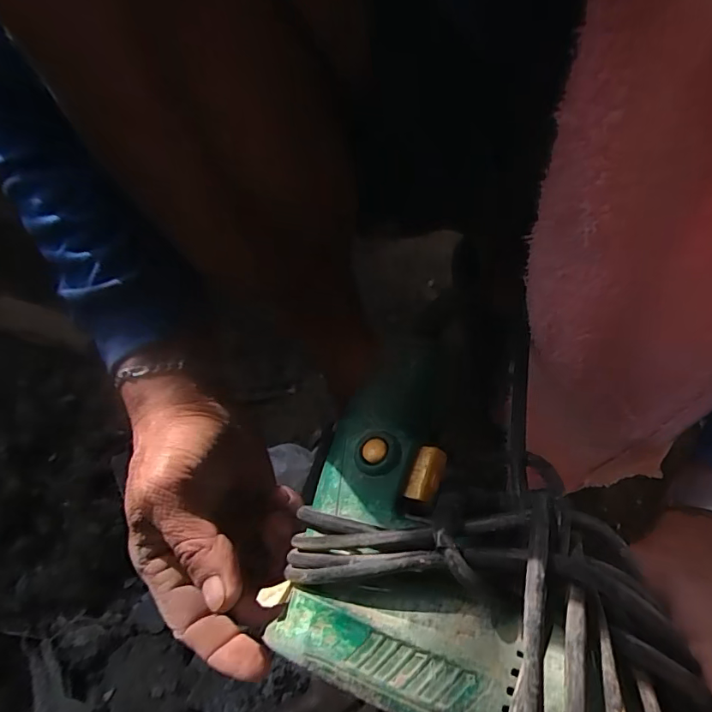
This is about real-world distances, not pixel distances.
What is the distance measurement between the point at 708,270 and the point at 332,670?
20.3 cm

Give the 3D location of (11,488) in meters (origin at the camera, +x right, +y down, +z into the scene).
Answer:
(-0.316, 0.130, 0.506)

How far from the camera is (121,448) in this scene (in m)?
0.562

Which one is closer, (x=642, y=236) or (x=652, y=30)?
(x=652, y=30)

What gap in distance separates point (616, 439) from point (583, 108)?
0.142 m

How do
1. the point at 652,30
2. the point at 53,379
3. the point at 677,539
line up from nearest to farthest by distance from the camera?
1. the point at 652,30
2. the point at 677,539
3. the point at 53,379

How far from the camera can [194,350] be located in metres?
0.324

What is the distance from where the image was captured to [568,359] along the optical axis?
206 mm

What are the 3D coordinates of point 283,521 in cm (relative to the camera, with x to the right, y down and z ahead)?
(-4.0, 9.7, 28.5)

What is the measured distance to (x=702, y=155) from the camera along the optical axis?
5.83 inches

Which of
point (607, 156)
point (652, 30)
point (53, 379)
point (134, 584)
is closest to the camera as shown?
point (652, 30)

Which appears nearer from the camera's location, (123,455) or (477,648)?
(477,648)

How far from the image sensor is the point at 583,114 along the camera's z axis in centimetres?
15.4

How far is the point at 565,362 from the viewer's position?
20.9 centimetres

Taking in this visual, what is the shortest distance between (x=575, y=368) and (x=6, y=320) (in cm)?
67.0

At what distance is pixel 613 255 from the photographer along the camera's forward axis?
0.169m

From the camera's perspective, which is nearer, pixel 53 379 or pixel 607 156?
pixel 607 156

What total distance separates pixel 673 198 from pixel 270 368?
0.517 m

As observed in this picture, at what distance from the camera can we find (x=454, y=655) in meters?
0.159

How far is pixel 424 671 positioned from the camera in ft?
0.545

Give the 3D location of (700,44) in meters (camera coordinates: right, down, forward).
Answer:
(0.092, -0.081, 0.131)

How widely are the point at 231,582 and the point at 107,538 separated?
1.060 ft

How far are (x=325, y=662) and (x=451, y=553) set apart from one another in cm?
7.8
